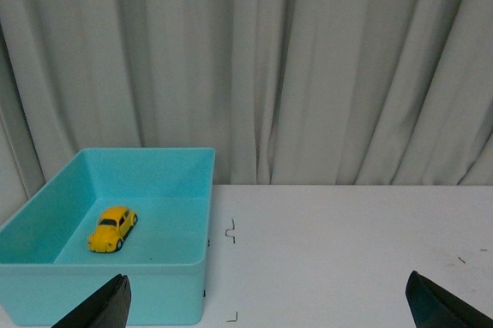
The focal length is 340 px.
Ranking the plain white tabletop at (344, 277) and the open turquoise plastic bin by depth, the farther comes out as the open turquoise plastic bin.
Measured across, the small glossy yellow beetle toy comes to 4.3 centimetres.
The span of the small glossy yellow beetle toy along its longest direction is 8.0 centimetres.
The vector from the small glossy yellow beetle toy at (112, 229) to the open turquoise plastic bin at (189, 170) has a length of 18.2 centimetres.
